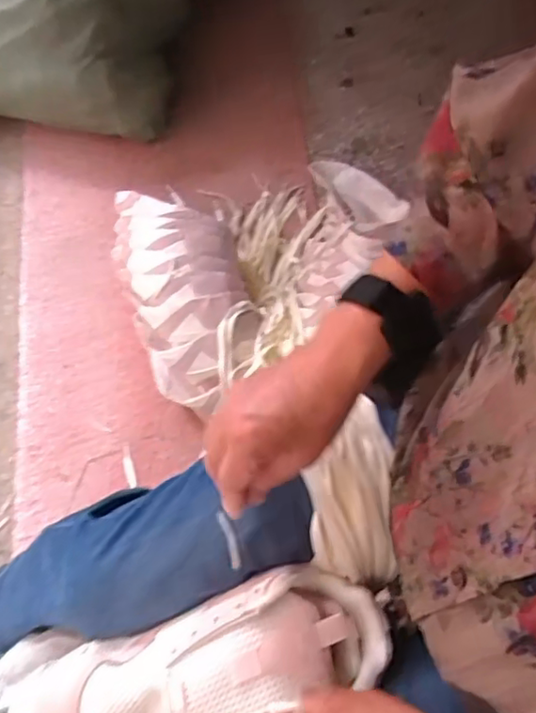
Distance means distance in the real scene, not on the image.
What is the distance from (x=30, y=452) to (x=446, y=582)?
711mm

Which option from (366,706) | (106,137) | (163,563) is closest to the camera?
(366,706)

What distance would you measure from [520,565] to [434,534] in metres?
0.072

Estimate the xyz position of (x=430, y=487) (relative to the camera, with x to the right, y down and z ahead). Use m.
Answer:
(0.097, 0.077, 0.351)

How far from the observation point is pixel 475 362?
1.074ft

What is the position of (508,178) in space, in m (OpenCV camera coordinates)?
(0.136, -0.100, 0.330)

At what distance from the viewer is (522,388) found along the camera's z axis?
282 mm

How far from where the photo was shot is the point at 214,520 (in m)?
0.435

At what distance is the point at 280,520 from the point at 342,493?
0.157 feet

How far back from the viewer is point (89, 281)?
1.027 metres

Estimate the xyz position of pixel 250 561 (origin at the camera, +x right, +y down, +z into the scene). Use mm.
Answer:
(-10, 146, 434)

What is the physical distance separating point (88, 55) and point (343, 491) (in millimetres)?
846

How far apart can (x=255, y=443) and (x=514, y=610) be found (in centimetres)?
16.5

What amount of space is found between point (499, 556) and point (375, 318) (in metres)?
0.147

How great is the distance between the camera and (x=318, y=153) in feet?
3.771

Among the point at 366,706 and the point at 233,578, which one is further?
the point at 233,578

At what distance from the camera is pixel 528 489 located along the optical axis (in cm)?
28.4

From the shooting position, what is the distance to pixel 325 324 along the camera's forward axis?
37.4cm

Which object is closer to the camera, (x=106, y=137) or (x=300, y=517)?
(x=300, y=517)

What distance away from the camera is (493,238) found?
35.1 cm

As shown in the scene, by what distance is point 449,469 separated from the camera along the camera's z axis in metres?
0.343

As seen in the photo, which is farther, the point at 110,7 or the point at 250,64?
the point at 250,64

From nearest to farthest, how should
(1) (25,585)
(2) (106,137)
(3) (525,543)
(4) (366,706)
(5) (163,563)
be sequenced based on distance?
(3) (525,543)
(4) (366,706)
(5) (163,563)
(1) (25,585)
(2) (106,137)
